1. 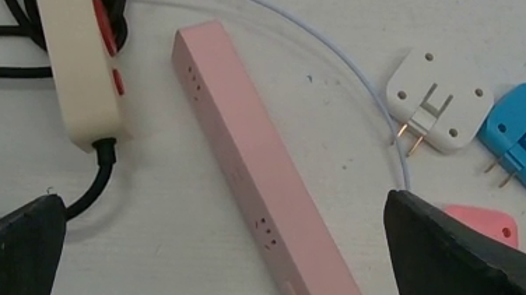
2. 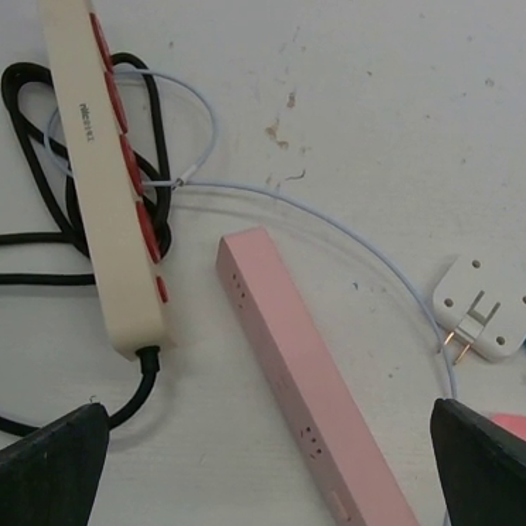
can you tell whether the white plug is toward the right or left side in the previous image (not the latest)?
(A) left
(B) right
B
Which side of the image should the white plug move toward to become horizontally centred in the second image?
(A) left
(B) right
A
